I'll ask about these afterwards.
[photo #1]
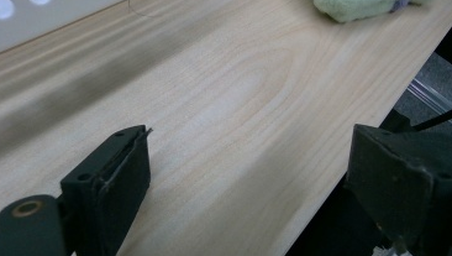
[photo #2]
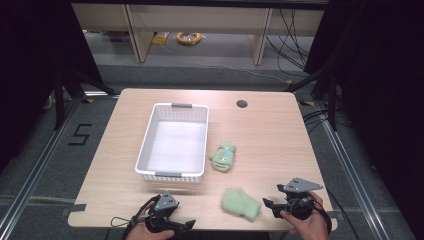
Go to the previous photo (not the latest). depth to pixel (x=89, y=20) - 13.2 cm
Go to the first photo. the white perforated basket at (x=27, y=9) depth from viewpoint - 10.7 cm
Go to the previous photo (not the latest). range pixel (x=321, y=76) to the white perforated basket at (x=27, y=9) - 14.0 cm
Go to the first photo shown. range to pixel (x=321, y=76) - 14.6 cm
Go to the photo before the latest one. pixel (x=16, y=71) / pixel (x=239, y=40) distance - 10.5 cm
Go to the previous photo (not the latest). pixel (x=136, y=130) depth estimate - 8.6 cm
